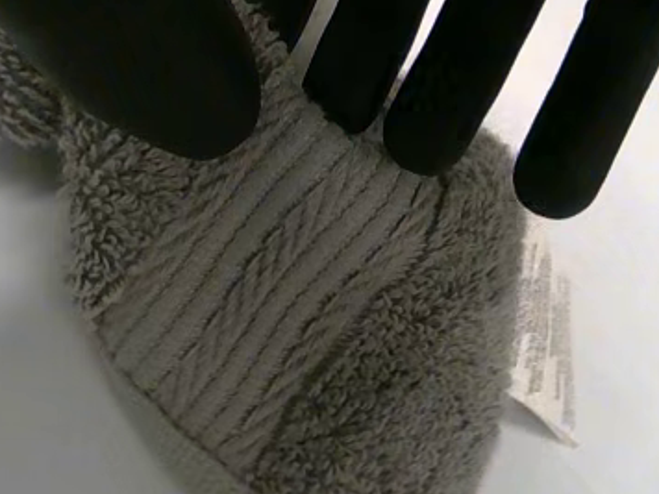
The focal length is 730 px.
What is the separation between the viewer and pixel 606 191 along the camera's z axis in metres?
0.247

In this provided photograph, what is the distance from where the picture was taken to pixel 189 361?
12.7 cm

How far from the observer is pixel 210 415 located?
0.126 meters

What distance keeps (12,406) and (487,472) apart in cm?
9.8

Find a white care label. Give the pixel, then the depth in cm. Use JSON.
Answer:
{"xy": [545, 332], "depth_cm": 19.5}

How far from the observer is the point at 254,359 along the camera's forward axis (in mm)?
129

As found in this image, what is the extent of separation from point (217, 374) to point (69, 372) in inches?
1.07

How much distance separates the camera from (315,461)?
12.7 centimetres

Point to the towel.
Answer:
(284, 291)

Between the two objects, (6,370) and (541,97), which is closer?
(6,370)

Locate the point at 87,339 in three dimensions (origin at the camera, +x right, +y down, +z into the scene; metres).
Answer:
(-0.043, 0.016, 0.131)

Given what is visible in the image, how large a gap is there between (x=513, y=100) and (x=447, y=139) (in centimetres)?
13.0

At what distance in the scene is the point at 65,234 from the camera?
136mm

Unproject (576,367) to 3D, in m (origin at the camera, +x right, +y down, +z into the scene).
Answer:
(0.065, 0.031, 0.194)

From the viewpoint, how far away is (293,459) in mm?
127

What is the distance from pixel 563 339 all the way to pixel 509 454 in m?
0.042

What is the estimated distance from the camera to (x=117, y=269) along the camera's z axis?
12.8cm
